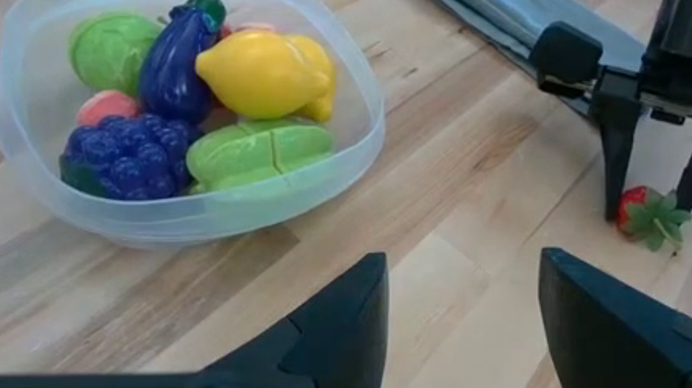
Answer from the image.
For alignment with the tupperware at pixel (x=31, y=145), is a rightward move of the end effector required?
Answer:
No.
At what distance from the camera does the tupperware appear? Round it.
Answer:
Approx. 21 cm.
